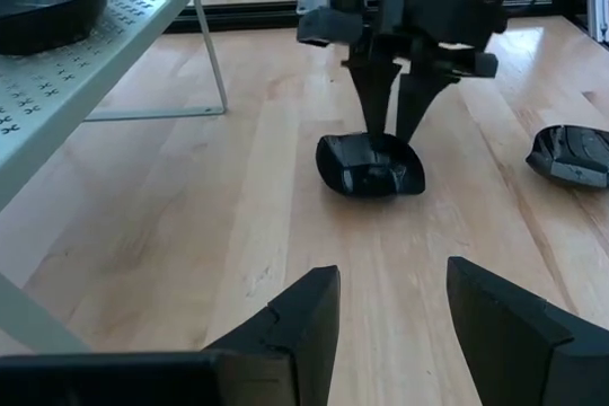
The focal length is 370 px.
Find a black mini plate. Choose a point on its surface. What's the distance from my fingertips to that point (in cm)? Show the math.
Where the fingertips would meet: pixel (390, 271), depth ~ 11.0 cm
Black mini plate: pixel (369, 164), depth ~ 28.9 cm
Ahead = object depth - fingertip depth = 28.9 - 11.0 = 17.9 cm
Right of the fingertips ~ 0.0 cm
Down from the fingertips ~ -5.3 cm
Straight-line distance = sqrt(ahead**2 + right**2 + down**2) = sqrt(17.9**2 + 0.0**2 + (-5.3)**2) = 18.7 cm
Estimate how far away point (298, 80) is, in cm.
46.1
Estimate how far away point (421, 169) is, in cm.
30.3
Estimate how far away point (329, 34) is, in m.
0.258
